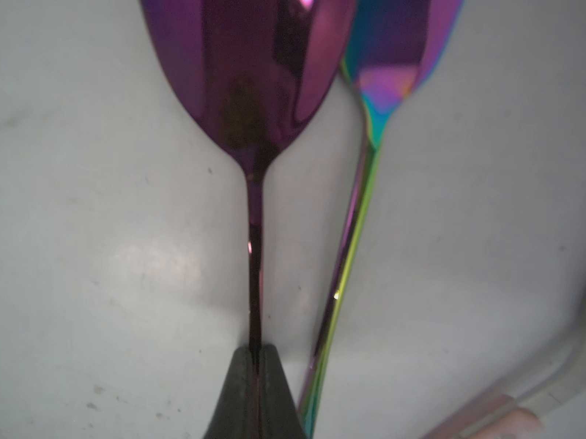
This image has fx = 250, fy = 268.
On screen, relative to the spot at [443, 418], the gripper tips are higher.
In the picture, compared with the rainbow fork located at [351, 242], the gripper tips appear lower.
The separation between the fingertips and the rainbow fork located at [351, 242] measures 5.6cm.
